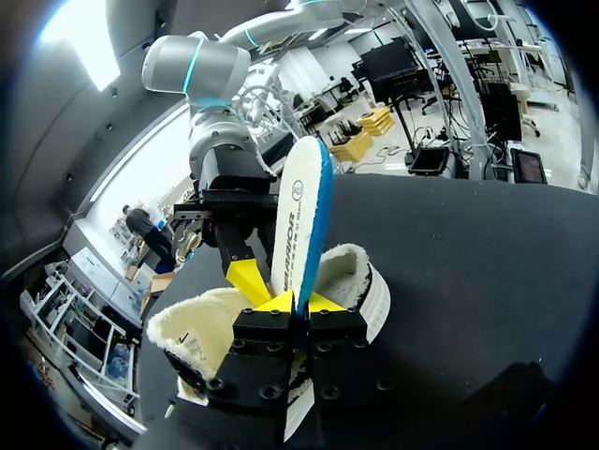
I need to know: is the surface at column 445, row 127 nearer the camera than the surface at column 302, row 337 is? True or false? False
The surface at column 279, row 131 and the insole located at column 301, row 216: which one is nearer to the camera? The insole located at column 301, row 216, I think.
Which lies at a shorter distance from the camera: the surface at column 288, row 57 or the surface at column 400, row 231? The nearer one is the surface at column 400, row 231.
Work out how far the surface at column 284, row 270 is from the camera's viewpoint. Give it in inches. That's 4.4 in.
Estimate the camera's range to the surface at column 432, row 105. Give it in inches. Looks like 80.5 in.
